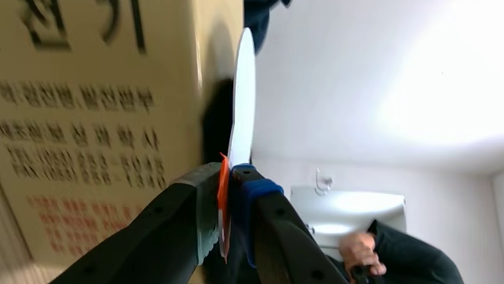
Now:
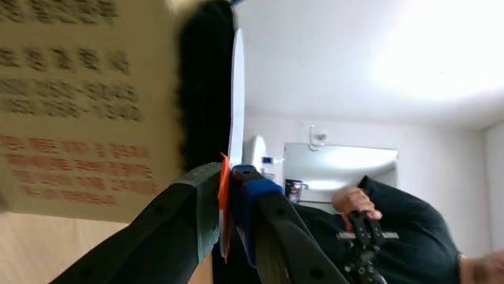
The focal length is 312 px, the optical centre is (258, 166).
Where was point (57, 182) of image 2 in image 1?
[84, 240]
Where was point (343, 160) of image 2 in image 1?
[349, 204]
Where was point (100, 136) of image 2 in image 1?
[128, 201]
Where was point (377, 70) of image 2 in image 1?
[381, 117]
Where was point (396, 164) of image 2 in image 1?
[404, 209]
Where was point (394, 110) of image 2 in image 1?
[399, 156]
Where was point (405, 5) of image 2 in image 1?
[405, 58]
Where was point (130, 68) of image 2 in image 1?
[161, 146]
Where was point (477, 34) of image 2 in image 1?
[476, 85]
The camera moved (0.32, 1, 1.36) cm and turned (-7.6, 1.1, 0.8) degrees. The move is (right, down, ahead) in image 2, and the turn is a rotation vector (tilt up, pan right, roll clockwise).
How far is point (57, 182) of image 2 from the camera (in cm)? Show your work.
In image 1: (84, 240)
Lens distortion: small
With the camera's turn undone = (84, 240) rotated by (7.6, -1.1, -0.8) degrees = (81, 200)
Disparity in x = 81 - 57 = 24 px
Pixels from centre = 81 - 258 = -177 px
Depth = (focal length × move right - pixels from centre × move ahead) / disparity = (312 × 0.32 - (-177) × 1.36) / 24 = (99.84 - (-240.72)) / 24 = 340.56 / 24 = 14.2 cm
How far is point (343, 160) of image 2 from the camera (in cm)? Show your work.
In image 1: (349, 204)
Lens distortion: small
With the camera's turn undone = (349, 204) rotated by (7.6, -1.1, -0.8) degrees = (342, 161)
Disparity in x = 342 - 343 = -1 px, too small to triangulate
Depth ≈ 264.4 cm
